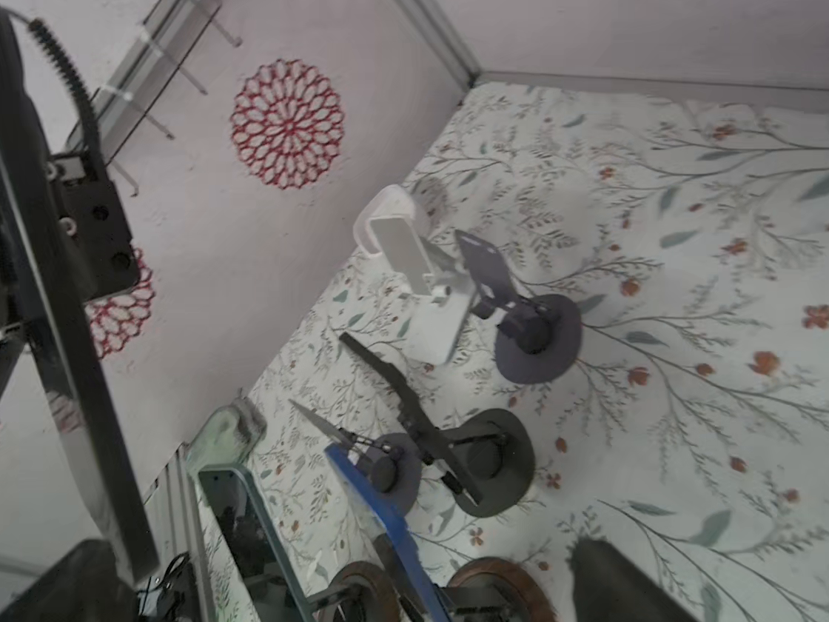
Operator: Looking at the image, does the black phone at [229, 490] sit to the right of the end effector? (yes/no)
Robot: no
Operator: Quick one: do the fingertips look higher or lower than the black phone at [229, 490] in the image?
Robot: lower
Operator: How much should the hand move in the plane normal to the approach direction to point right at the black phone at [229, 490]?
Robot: 3.6 inches left, 8.3 inches down
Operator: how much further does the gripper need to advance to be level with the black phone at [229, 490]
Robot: 8.4 inches
